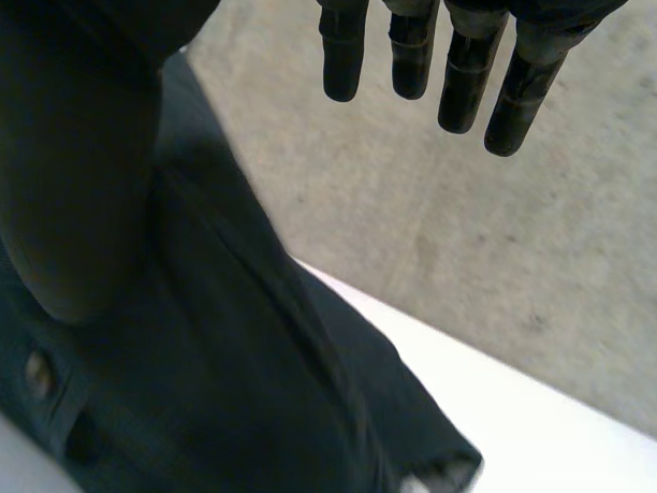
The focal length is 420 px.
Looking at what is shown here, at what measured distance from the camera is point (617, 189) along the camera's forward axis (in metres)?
0.533

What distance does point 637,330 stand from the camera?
0.530 m

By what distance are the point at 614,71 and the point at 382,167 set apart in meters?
0.325

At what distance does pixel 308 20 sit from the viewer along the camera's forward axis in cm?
72.8

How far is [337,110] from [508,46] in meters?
0.270

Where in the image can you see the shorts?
[203, 402]

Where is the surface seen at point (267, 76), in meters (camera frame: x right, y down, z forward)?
(-0.111, -0.310, 0.772)

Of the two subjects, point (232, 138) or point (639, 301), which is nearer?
point (639, 301)

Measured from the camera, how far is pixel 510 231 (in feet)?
1.948

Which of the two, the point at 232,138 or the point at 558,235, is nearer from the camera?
the point at 558,235

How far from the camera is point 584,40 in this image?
21.34 inches

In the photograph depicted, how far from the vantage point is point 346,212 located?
2.328ft

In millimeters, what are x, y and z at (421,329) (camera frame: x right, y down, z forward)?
(139, 124, 632)

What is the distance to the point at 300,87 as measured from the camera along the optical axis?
0.741m

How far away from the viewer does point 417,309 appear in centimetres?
65.9

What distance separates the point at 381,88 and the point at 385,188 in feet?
0.522

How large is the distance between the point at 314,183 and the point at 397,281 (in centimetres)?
22.3
